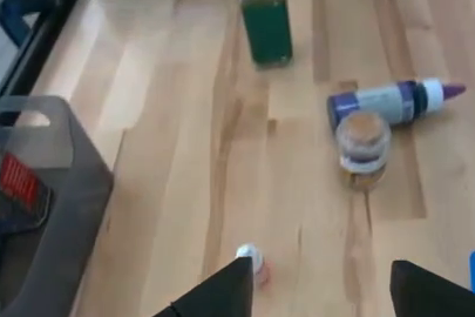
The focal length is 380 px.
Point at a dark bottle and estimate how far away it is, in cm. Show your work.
Pixel: (276, 45)
Edges: (247, 31), (289, 26)
Size in pixels = sqrt((289 - 247)^2 + (31 - 26)^2) = 42 px
Actual size ≈ 4.0 cm
Depth = focal length * actual size / size in pixels = 380 * 4.0 / 42 = 36.2 cm
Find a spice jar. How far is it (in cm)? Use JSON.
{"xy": [364, 134], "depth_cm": 26.9}
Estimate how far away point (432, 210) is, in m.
0.30
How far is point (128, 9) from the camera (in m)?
0.48
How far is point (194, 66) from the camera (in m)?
0.41
